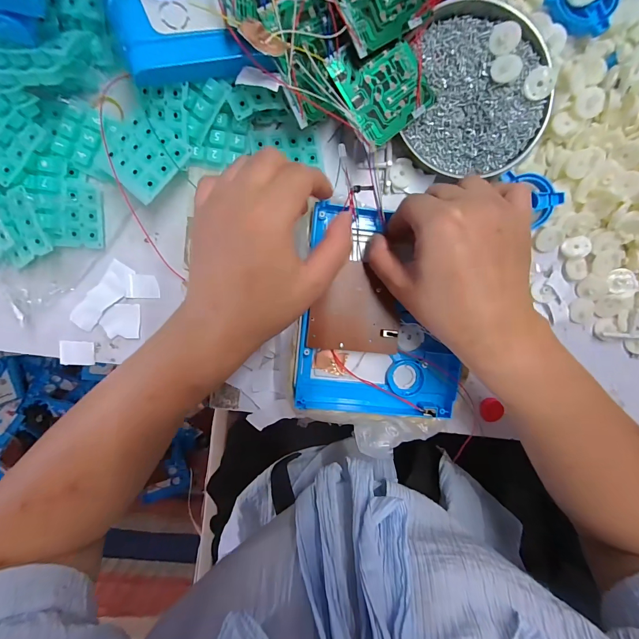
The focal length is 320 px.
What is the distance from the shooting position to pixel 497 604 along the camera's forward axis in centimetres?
18.9

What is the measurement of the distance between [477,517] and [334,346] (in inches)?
9.79

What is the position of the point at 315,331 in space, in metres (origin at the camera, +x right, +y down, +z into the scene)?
(-0.003, 0.010, 0.259)

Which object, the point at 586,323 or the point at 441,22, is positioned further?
the point at 586,323

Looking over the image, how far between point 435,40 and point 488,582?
1.327 feet

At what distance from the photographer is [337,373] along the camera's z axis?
273 mm

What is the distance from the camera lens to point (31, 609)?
17.8cm

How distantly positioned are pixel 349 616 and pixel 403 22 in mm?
384

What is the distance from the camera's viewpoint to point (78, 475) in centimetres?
19.7

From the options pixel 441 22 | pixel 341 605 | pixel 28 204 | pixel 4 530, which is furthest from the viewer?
pixel 441 22

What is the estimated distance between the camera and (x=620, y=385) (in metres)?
0.33

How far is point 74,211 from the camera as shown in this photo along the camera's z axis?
0.26 metres

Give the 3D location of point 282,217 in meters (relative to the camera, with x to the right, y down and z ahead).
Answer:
(-0.021, -0.058, 0.182)

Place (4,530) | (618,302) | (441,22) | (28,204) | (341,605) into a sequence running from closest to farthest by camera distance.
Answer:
(341,605) < (4,530) < (28,204) < (441,22) < (618,302)

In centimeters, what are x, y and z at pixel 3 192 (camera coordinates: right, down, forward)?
(-23.5, -9.5, 24.0)

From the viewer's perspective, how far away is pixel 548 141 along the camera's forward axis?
0.28 meters

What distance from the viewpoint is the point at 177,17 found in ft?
0.69

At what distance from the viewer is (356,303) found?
260mm

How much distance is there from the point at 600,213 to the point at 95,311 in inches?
17.77

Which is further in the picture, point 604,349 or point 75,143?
point 604,349

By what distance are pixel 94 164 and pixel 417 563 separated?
0.37 meters

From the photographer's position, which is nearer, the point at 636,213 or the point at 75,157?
the point at 75,157

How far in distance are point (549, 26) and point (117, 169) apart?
36.3 cm
